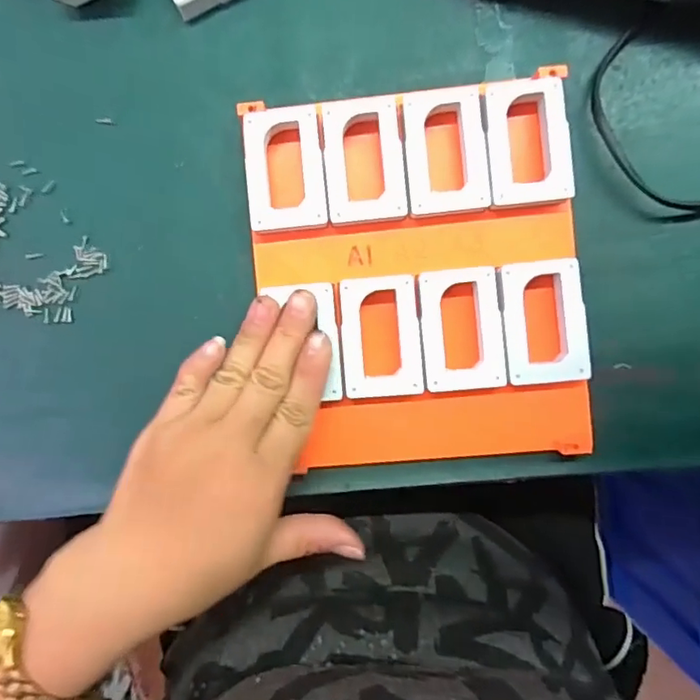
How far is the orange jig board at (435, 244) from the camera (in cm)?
27.9
